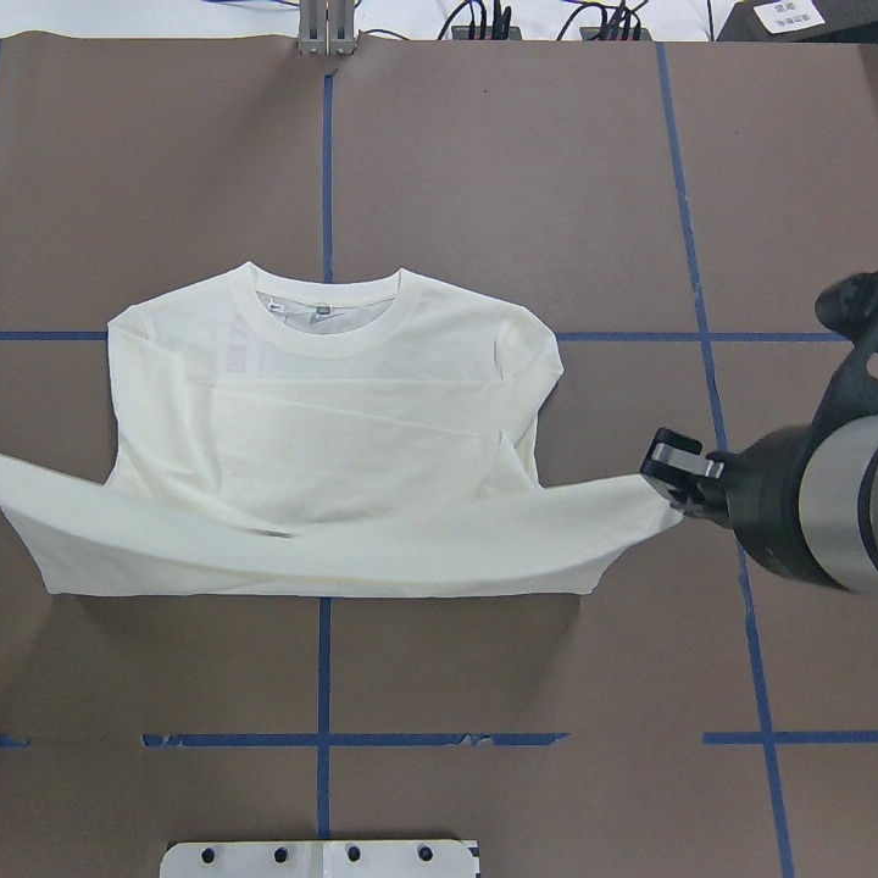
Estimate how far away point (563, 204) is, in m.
0.965
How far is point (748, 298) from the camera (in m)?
0.923
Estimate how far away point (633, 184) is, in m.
0.976
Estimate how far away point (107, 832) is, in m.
0.729
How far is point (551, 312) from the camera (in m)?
0.909
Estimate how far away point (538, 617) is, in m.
0.795
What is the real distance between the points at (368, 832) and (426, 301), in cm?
51.7
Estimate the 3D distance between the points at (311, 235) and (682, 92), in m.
0.487
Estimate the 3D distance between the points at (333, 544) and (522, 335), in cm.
37.1
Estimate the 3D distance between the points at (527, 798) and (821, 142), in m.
0.804
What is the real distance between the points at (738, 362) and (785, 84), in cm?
38.7
